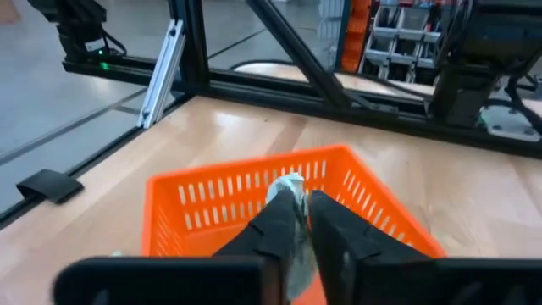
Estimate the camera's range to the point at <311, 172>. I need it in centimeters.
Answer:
It's 21.6 centimeters away.
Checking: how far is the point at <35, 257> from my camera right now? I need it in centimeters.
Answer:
Approximately 19.7 centimeters.
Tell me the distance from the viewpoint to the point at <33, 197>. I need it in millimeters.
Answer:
I'd estimate 244 millimeters.
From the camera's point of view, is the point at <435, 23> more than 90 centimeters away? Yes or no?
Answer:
yes
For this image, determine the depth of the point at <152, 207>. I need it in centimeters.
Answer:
Depth: 15.9 centimeters.
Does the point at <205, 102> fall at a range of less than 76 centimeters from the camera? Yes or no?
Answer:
yes
